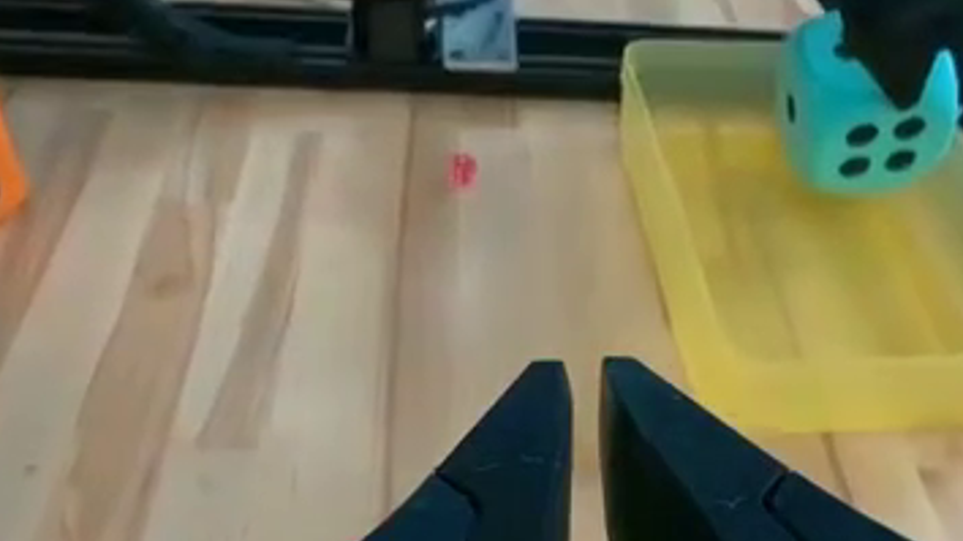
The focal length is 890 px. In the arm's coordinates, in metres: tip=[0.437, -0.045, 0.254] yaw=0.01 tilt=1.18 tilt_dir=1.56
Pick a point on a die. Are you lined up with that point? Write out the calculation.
Die: pixel (866, 99)
Spot straight below the gripper: below the picture
Offset right in the picture ≈ 0.180 m
Offset up in the picture ≈ 0.331 m
Picture right, in the arm's axes = (cos(yaw), sin(yaw)) = (cos(0.01), sin(0.01)) = (1.000, 0.010)
Picture up, in the arm's axes = (-sin(yaw), cos(yaw)) = (-0.010, 1.000)
Move = offset right × picture right + offset up × picture up = 0.180 × (1.000, 0.010) + 0.331 × (-0.010, 1.000) = (0.177, 0.333) m
Target = tip + move = (0.437, -0.045) + (0.177, 0.333) = (0.614, 0.288) m
Length of the move = √(0.177² + 0.333²) = 0.377 m
Lined up (within 0.02 m)? 0.377 ≥ 0.02, so no
